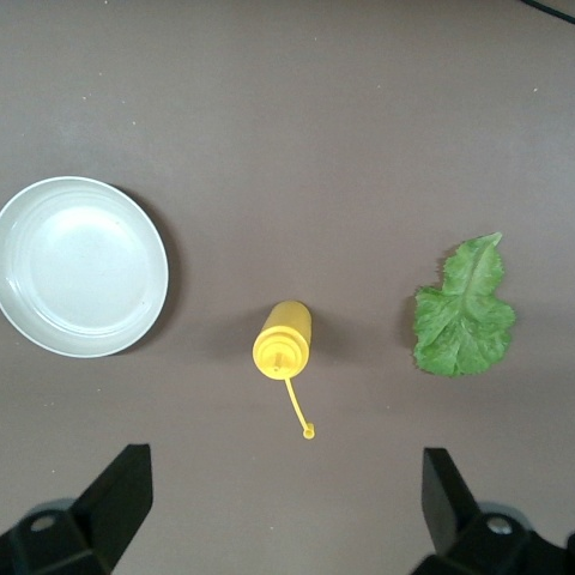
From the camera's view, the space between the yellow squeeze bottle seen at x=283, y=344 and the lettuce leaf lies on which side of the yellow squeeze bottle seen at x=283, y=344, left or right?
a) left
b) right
b) right

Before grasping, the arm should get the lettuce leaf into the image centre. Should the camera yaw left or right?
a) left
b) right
b) right

